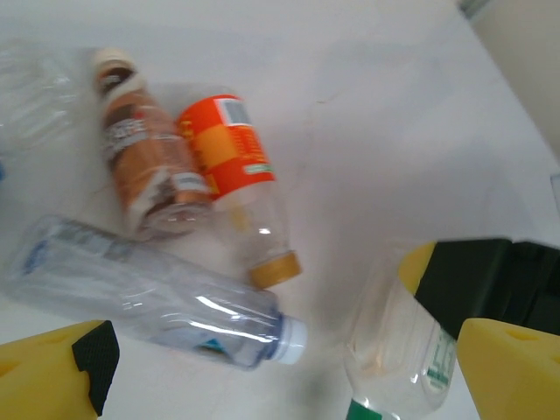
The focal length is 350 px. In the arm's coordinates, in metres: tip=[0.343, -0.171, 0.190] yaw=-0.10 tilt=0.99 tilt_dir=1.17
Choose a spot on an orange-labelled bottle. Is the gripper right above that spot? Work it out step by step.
Orange-labelled bottle: pixel (229, 166)
Where the gripper would land: (180, 367)
Error right in the image ≈ 0.008 m
Error up in the image ≈ 0.129 m
Image right, in the arm's axes = (cos(yaw), sin(yaw)) = (cos(-0.10), sin(-0.10)) = (0.995, -0.100)
Image up, in the arm's axes = (-sin(yaw), cos(yaw)) = (0.100, 0.995)
Move = error right × image right + error up × image up = 0.008 × (0.995, -0.100) + 0.129 × (0.100, 0.995) = (0.021, 0.128) m
Target = tip + move = (0.343, -0.171) + (0.021, 0.128) = (0.364, -0.043) m
Length of the move = √(0.021² + 0.128²) = 0.130 m
Lined up (within 0.02 m)? 0.130 ≥ 0.02, so no
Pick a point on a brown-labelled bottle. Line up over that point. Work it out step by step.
Brown-labelled bottle: pixel (144, 162)
Where the gripper would land: (180, 367)
Error right in the image ≈ -0.048 m
Error up in the image ≈ 0.117 m
Image right, in the arm's axes = (cos(yaw), sin(yaw)) = (cos(-0.10), sin(-0.10)) = (0.995, -0.100)
Image up, in the arm's axes = (-sin(yaw), cos(yaw)) = (0.100, 0.995)
Move = error right × image right + error up × image up = -0.048 × (0.995, -0.100) + 0.117 × (0.100, 0.995) = (-0.036, 0.121) m
Target = tip + move = (0.343, -0.171) + (-0.036, 0.121) = (0.307, -0.050) m
Length of the move = √((-0.036)² + 0.121²) = 0.126 m
Lined up already (within 0.02 m)? 0.126 ≥ 0.02, so no
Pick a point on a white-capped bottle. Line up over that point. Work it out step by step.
White-capped bottle: pixel (149, 293)
Where the gripper would land: (180, 367)
Error right in the image ≈ -0.031 m
Error up in the image ≈ 0.036 m
Image right, in the arm's axes = (cos(yaw), sin(yaw)) = (cos(-0.10), sin(-0.10)) = (0.995, -0.100)
Image up, in the arm's axes = (-sin(yaw), cos(yaw)) = (0.100, 0.995)
Move = error right × image right + error up × image up = -0.031 × (0.995, -0.100) + 0.036 × (0.100, 0.995) = (-0.027, 0.039) m
Target = tip + move = (0.343, -0.171) + (-0.027, 0.039) = (0.316, -0.132) m
Length of the move = √((-0.027)² + 0.039²) = 0.047 m
Lined up already (within 0.02 m)? 0.047 ≥ 0.02, so no
